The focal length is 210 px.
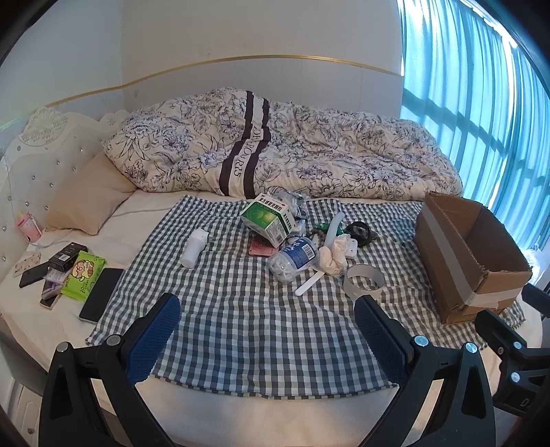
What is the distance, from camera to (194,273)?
16.62 inches

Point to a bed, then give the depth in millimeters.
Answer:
(241, 406), 223 millimeters

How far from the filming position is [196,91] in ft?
3.699

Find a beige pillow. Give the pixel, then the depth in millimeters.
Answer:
[86,199], 541 millimeters

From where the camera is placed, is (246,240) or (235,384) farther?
(246,240)

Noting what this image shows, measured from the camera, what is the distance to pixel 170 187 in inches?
28.60

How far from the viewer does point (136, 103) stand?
115.0 centimetres

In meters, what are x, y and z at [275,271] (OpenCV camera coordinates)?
(0.017, 0.068, 0.400)

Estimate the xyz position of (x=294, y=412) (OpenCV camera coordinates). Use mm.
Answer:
(37, 241, 213)

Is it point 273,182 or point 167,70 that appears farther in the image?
point 167,70

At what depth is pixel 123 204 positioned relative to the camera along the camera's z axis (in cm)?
69.4

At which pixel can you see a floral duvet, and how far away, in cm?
(292, 155), 82.4 cm

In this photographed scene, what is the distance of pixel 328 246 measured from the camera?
443mm

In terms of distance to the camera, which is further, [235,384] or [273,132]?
[273,132]

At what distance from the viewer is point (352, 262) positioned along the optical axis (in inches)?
17.36

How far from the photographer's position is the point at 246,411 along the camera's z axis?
217mm

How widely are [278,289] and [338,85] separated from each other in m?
1.318

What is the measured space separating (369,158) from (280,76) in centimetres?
81.3

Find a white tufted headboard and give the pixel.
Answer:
(38, 162)

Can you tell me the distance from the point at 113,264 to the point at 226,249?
0.308 meters

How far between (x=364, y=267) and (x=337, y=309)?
0.363 ft
